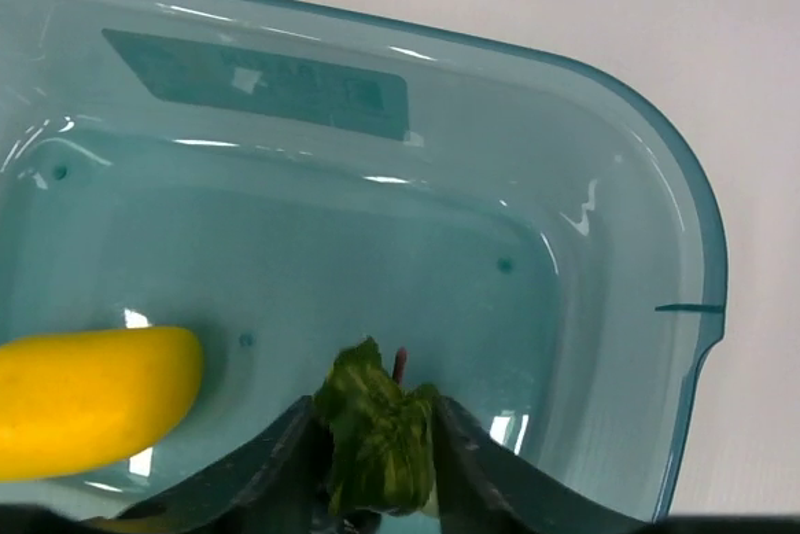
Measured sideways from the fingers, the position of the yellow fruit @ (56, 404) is 5.2 in to the left.
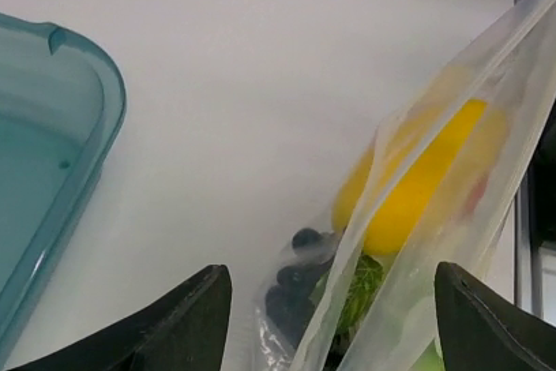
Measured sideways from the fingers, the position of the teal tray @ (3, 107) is 10.8 in to the left.
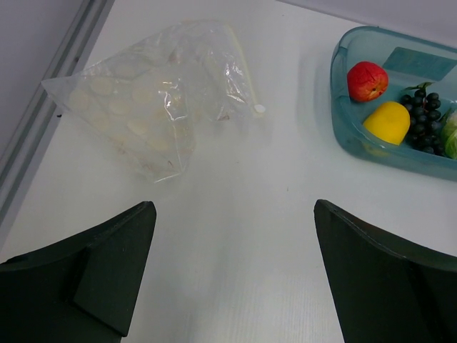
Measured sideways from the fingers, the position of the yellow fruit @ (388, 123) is 9.6 in to the right.
